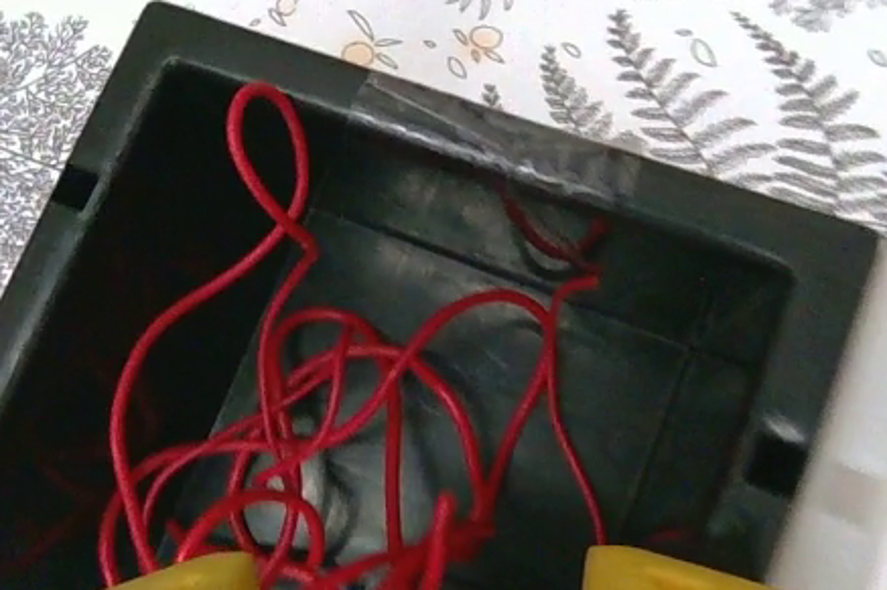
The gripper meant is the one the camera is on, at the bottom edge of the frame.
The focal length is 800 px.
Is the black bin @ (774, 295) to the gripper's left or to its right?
Going by the photo, right.
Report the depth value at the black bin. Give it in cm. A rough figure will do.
Maybe 11 cm.
